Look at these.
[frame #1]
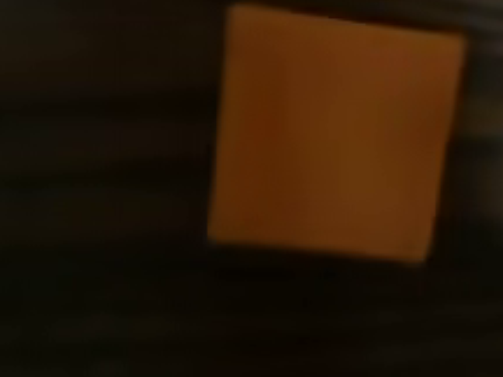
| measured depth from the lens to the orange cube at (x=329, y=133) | 0.08 metres. |
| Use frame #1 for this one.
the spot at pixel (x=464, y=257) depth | 0.11 metres. |
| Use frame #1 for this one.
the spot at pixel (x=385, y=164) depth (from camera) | 0.08 metres. |
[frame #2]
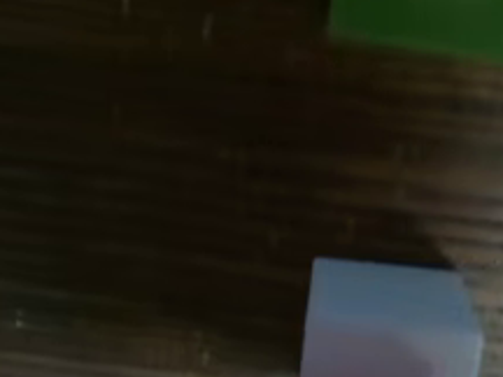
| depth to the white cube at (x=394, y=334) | 0.11 metres. |
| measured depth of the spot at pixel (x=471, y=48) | 0.09 metres. |
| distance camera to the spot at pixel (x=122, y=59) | 0.13 metres. |
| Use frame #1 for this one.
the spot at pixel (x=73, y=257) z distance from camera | 0.11 metres. |
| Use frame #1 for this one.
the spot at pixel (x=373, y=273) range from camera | 0.11 metres. |
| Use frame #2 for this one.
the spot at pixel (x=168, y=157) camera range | 0.13 metres. |
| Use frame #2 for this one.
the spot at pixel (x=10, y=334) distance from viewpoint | 0.14 metres. |
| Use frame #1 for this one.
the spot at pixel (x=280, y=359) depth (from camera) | 0.12 metres. |
